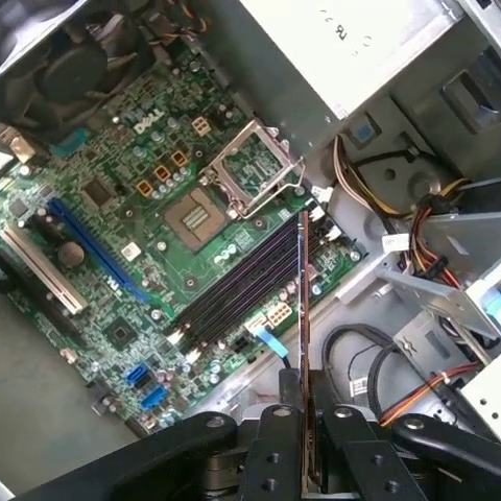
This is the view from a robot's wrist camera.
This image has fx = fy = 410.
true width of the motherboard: 248 mm
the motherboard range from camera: 340 mm
